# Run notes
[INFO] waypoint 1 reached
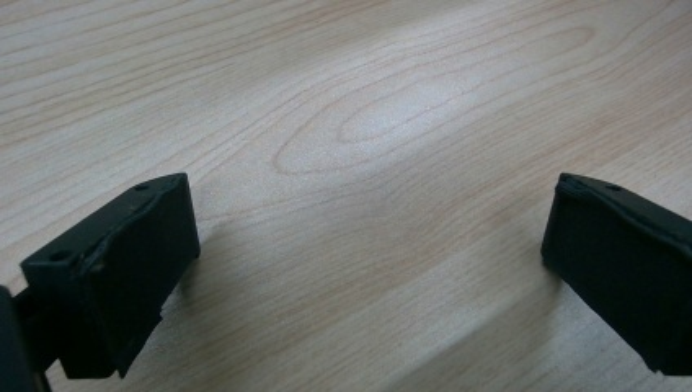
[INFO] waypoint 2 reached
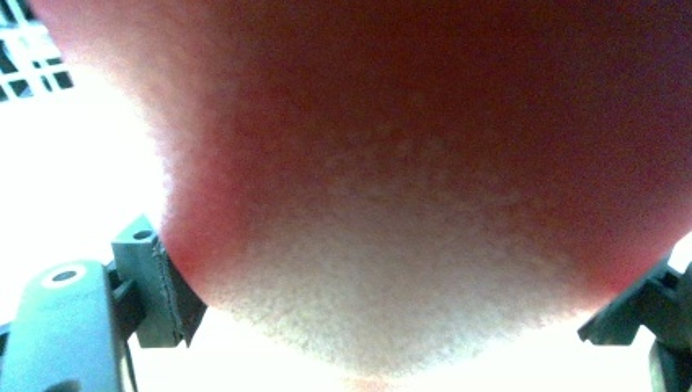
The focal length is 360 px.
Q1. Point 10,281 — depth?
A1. 20.4 cm

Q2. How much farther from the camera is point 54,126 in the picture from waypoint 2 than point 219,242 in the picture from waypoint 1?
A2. 23.7 cm

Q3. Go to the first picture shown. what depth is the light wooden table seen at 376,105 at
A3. 12.7 cm

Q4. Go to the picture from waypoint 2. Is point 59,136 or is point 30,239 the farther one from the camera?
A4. point 59,136

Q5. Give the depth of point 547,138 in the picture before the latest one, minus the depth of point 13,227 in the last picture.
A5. -11.5 cm

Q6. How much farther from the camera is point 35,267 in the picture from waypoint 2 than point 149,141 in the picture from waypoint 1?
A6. 9.0 cm

